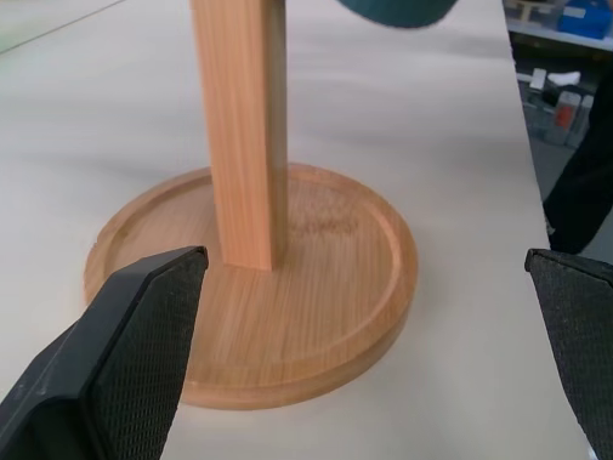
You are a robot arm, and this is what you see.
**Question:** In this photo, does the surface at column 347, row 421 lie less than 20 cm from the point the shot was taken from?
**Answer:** yes

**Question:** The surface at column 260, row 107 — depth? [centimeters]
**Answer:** Around 14.0 cm.

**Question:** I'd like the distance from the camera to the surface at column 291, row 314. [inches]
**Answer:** It's 6.6 in away.

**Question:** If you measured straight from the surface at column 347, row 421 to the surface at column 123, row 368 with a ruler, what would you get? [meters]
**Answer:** The distance is about 0.098 m.

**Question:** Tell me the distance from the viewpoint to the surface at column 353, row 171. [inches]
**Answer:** Close to 10.2 in.

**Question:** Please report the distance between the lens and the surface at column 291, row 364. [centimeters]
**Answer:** About 15.2 cm.

